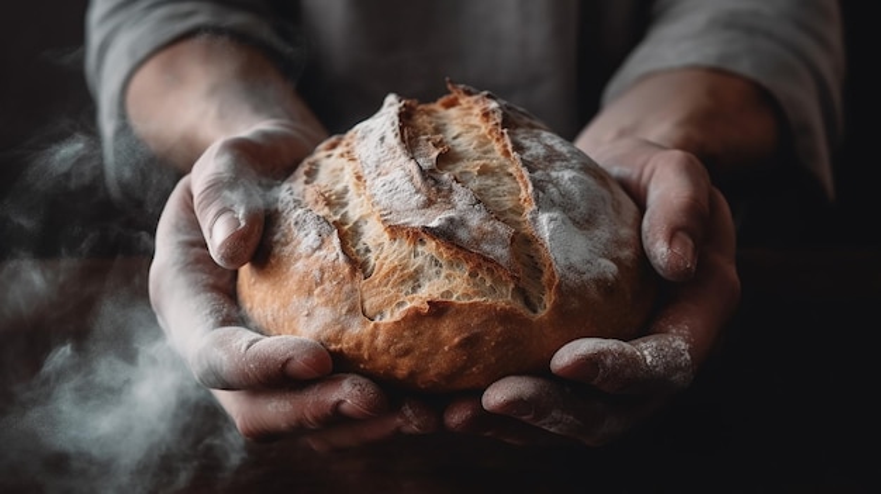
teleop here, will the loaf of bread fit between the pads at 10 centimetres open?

no

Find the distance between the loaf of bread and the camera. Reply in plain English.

Depth: 60.6 centimetres.

